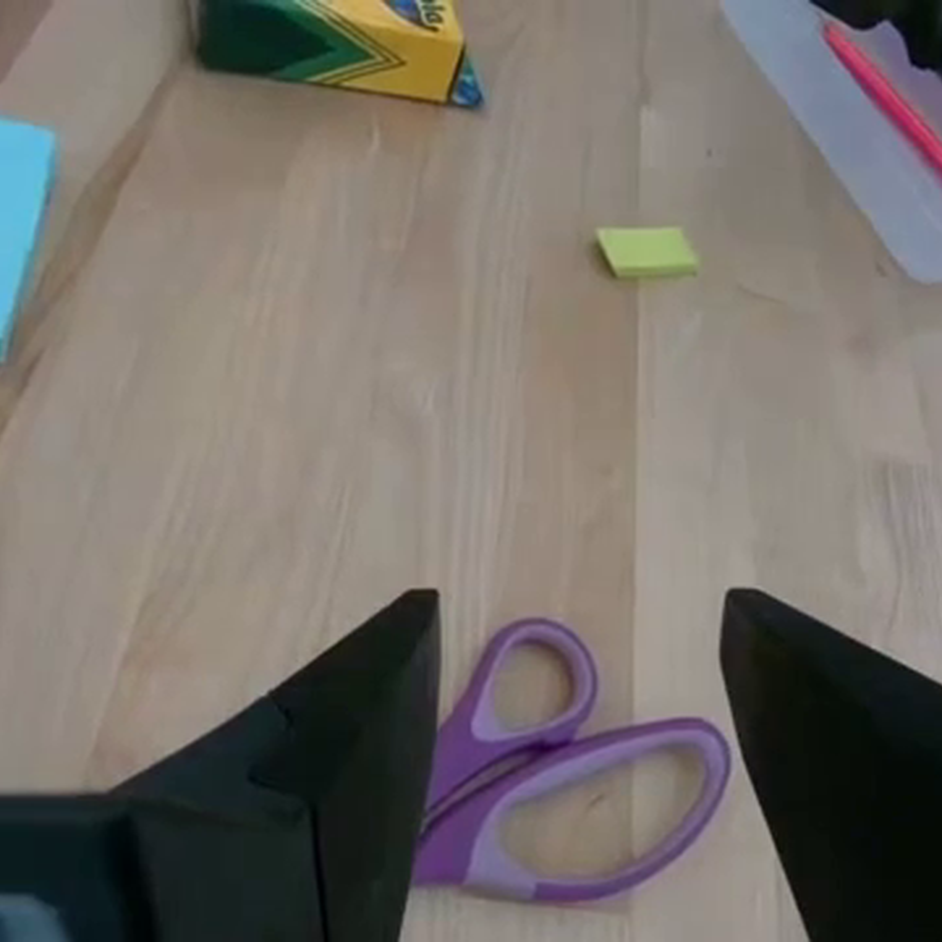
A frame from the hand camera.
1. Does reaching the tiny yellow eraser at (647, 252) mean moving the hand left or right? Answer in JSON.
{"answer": "right"}
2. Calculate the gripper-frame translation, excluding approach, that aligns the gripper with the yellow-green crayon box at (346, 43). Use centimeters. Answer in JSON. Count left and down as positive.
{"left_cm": 6.8, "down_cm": -9.6}
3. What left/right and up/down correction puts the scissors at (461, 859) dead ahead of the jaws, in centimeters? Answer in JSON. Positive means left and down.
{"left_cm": 2.0, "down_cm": 10.7}
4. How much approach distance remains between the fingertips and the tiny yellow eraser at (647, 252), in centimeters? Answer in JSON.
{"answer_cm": 26.2}
